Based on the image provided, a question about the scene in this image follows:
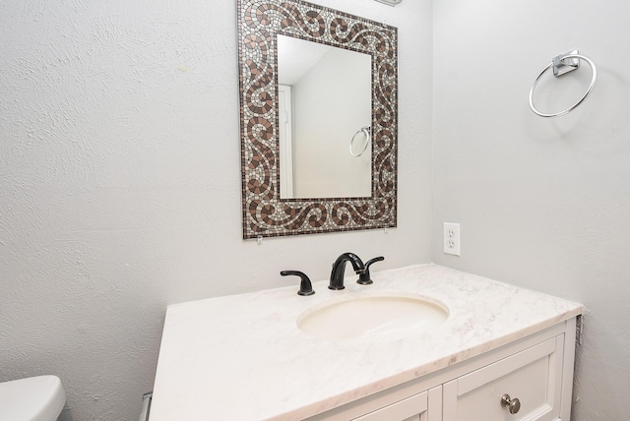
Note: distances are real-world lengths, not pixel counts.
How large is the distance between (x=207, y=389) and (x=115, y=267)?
510 millimetres

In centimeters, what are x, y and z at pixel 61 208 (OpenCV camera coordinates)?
(-65, -1, 79)

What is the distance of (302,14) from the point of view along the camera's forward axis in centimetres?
103

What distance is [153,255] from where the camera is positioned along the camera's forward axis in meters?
0.88

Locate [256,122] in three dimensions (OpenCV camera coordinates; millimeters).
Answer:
(-185, -278, 974)

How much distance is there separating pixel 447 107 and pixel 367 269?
2.36 feet

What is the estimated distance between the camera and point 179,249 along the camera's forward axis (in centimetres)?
91

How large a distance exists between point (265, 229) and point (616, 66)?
3.38 ft

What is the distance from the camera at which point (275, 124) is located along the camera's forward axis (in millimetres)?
999

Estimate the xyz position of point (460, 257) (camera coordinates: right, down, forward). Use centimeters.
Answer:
(57, 18, 121)

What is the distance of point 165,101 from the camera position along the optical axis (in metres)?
0.88

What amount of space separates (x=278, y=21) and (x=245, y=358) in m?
0.98

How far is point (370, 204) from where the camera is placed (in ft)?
3.87

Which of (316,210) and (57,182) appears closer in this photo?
(57,182)

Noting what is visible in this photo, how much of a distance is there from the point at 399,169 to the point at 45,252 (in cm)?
115

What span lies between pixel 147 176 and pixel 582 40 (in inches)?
48.8

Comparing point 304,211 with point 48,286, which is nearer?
point 48,286

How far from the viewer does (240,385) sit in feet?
1.74

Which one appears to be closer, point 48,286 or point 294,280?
point 48,286

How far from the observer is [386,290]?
1010 mm

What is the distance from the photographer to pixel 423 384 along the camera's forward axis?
0.60 metres
